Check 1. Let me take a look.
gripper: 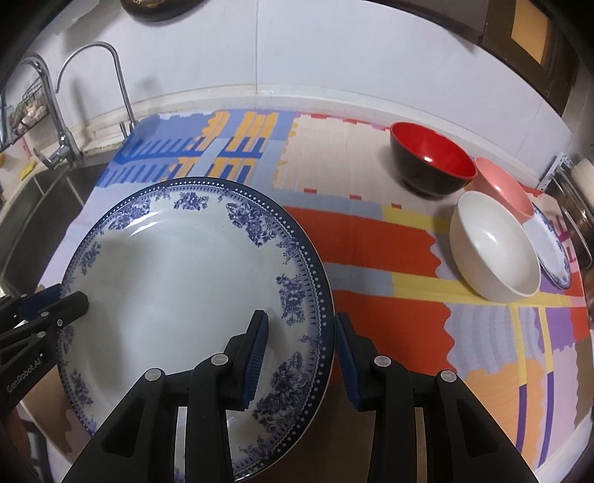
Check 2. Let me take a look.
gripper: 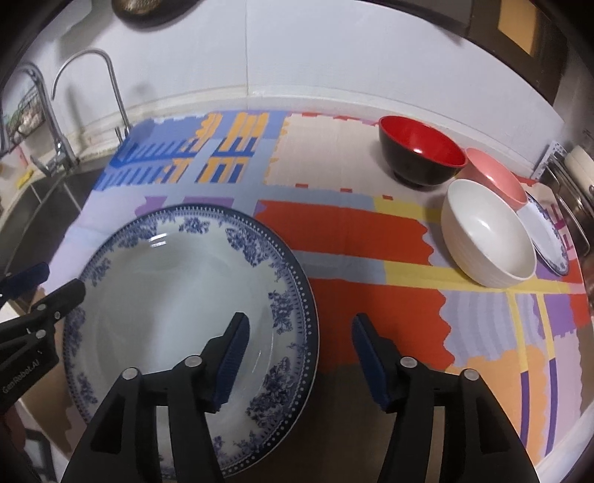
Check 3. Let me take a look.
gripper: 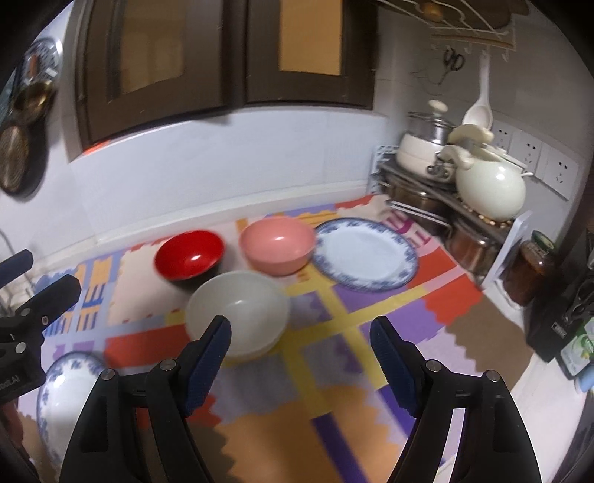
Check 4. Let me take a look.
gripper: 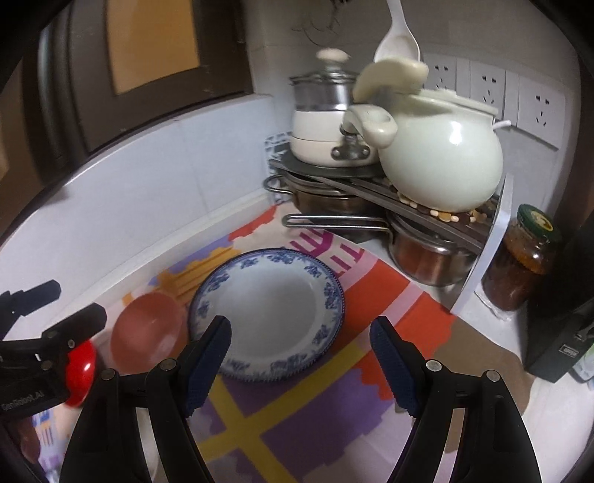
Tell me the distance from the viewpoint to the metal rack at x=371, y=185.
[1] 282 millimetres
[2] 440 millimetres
[1]
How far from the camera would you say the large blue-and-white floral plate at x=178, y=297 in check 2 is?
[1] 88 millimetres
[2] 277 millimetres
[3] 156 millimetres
[3]
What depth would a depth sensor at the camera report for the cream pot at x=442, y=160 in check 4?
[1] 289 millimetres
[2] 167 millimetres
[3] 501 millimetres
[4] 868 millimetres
[2]
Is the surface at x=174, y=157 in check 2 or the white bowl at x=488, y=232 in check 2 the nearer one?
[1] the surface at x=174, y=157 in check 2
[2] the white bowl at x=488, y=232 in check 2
[2]
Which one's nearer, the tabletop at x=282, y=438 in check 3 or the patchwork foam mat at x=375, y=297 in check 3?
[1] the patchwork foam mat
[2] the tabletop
[2]
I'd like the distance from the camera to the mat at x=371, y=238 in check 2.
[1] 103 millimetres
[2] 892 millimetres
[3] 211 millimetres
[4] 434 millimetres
[3]
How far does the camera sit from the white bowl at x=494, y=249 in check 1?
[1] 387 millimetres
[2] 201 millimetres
[2]
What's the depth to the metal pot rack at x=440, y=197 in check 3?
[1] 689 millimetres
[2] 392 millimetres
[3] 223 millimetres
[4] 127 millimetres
[2]
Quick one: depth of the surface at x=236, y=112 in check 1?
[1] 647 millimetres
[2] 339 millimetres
[2]
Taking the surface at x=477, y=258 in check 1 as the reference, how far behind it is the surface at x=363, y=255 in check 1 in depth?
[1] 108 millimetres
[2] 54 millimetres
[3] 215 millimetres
[2]
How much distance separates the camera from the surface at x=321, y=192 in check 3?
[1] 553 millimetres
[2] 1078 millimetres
[1]
